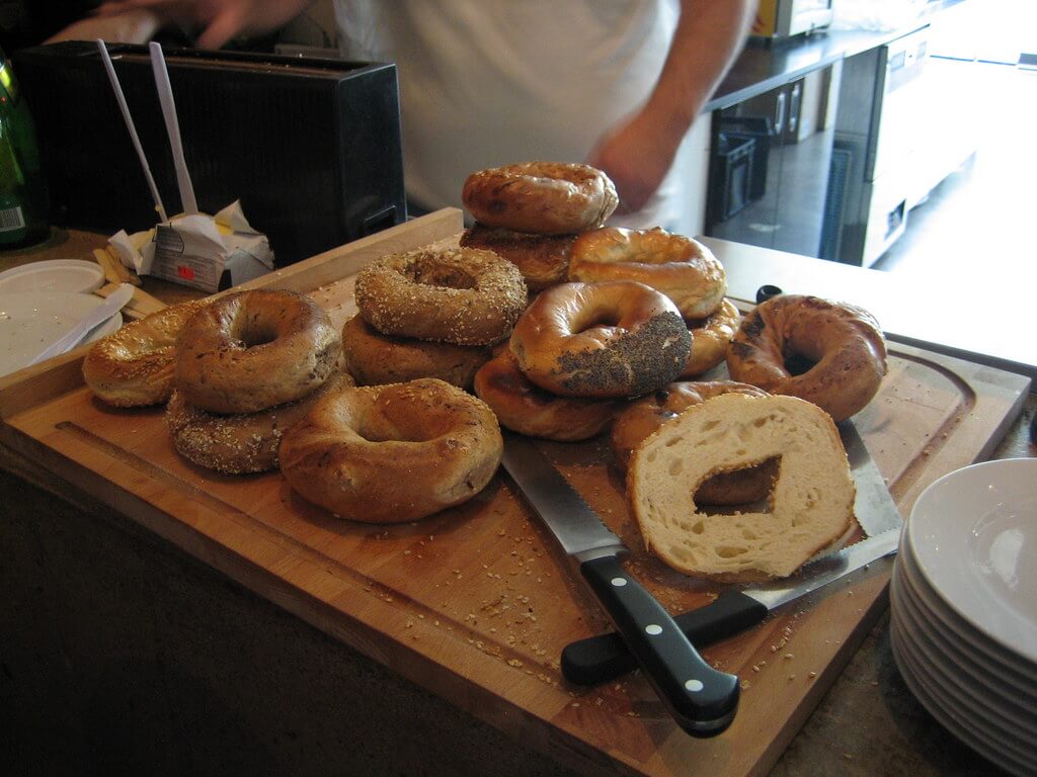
Query: If you measured from the camera, would the spot at (x=231, y=441) or the black knife handle located at (x=691, y=621) be closer?
Result: The black knife handle located at (x=691, y=621).
Query: Which of the two, the crumpled paper or the crusty bagel crust located at (x=392, y=450), is further from the camera?
Result: The crumpled paper.
Query: How much farther into the scene does the spot at (x=907, y=417) lie than the spot at (x=1016, y=520)? No need to be exact.
Result: 7 inches.
Query: Determine whether the spot at (x=761, y=450) is located at a distance greater than 37 inches from the camera. Yes or no?
Result: No.
